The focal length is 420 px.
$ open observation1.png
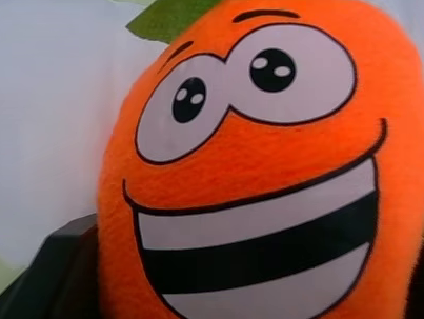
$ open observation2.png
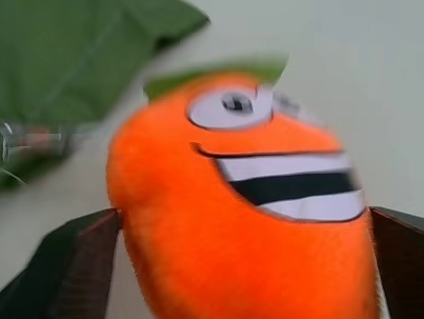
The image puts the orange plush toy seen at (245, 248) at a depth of 8.3 cm.
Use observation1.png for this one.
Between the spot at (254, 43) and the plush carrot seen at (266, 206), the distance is 3.4 cm.
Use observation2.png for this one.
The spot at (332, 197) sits 9.5 cm from the camera.
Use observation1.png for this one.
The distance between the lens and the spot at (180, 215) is 6.8 cm.
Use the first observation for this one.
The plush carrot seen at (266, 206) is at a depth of 6.4 cm.
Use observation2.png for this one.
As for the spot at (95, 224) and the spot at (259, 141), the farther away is the spot at (259, 141).
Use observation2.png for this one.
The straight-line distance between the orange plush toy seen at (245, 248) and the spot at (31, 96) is 14.0 cm.
